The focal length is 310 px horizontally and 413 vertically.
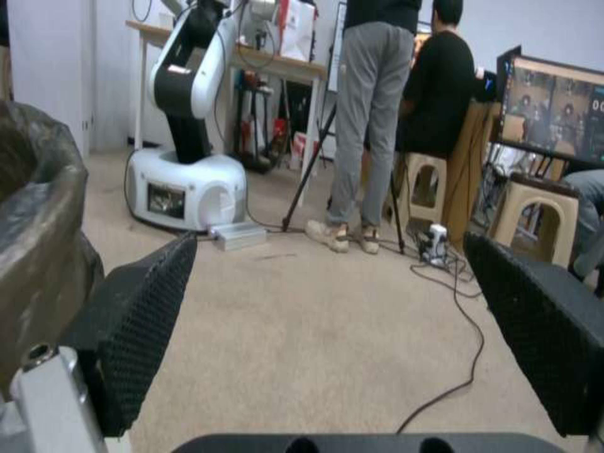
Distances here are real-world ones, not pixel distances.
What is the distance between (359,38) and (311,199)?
3.044 ft

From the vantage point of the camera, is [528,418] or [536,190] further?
[536,190]

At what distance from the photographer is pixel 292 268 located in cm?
121.5

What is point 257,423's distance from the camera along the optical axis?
24.14 inches

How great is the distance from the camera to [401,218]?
1972 millimetres

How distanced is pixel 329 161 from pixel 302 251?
6.793ft

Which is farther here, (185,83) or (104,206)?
(104,206)

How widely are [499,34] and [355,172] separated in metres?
3.145

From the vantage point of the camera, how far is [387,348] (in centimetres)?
92.1

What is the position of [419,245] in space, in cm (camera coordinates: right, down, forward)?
(63.4, 7.2, 167.2)

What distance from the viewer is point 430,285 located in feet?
4.446

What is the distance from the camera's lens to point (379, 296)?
3.883 feet

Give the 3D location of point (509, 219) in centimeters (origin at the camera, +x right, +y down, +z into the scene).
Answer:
(100.4, -3.1, 148.1)

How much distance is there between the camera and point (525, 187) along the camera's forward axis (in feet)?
4.676

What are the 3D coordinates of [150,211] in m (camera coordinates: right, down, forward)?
(-0.596, -0.047, 1.192)

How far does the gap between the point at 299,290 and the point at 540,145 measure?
134.0 cm

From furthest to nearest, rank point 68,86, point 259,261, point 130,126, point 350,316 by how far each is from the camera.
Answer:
point 130,126
point 68,86
point 259,261
point 350,316

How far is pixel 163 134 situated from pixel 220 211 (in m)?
1.187

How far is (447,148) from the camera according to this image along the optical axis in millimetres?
1918

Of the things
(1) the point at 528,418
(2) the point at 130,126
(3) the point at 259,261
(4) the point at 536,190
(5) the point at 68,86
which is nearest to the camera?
(1) the point at 528,418

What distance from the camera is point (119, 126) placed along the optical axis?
2.009m

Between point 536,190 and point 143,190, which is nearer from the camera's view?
point 143,190

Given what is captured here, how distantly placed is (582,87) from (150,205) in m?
2.038
